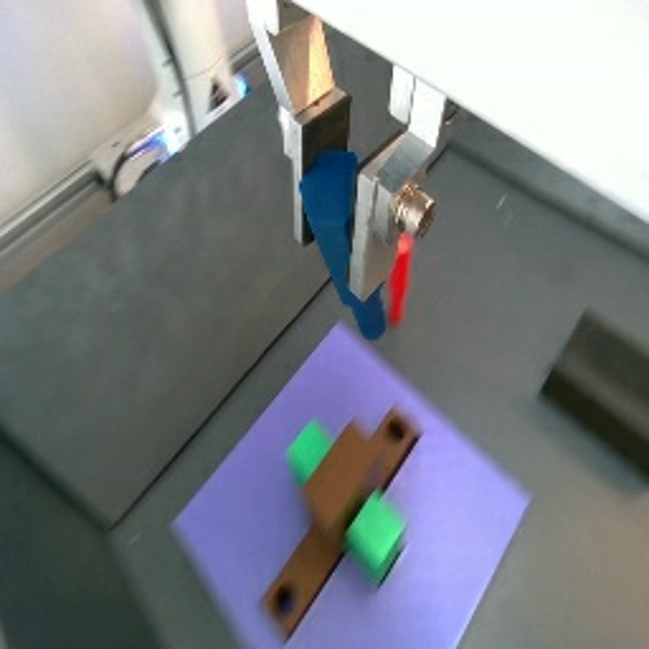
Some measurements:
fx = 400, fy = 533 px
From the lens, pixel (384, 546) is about 0.292 m away.
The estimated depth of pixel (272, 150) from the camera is 0.509 m.
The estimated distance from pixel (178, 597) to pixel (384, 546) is 0.226 m.
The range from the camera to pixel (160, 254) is 0.447 m.
